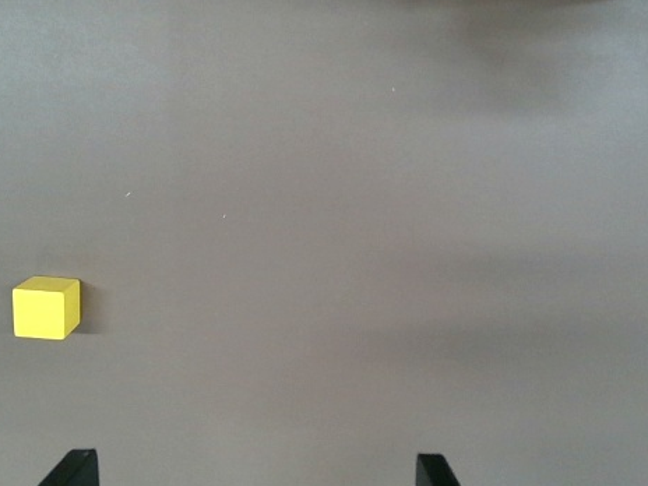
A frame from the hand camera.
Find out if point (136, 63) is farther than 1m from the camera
no
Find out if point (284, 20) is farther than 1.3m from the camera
no
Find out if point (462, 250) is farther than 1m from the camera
no
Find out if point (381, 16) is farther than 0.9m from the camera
no
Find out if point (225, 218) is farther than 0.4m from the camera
yes
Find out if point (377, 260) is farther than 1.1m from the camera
no
